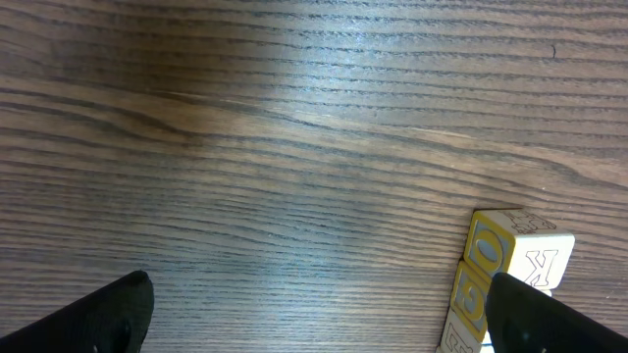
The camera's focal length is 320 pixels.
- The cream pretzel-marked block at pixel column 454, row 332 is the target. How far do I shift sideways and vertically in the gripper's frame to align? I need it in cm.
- 7.9 cm to the right and 8.5 cm down.
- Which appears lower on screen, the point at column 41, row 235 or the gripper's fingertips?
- The gripper's fingertips.
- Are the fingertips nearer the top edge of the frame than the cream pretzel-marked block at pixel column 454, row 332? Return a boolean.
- True.
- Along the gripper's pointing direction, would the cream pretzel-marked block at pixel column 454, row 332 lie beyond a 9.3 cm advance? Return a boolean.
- False
